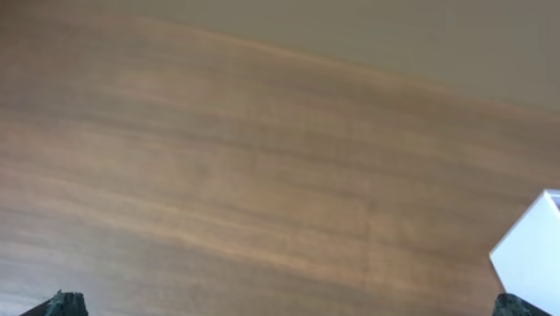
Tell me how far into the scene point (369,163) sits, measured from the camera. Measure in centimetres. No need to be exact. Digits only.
47
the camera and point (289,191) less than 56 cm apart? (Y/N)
Y
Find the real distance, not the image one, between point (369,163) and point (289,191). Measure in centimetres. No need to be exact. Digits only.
11
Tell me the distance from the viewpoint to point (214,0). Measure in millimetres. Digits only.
609
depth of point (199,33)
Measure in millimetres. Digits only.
626
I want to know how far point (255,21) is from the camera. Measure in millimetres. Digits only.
619
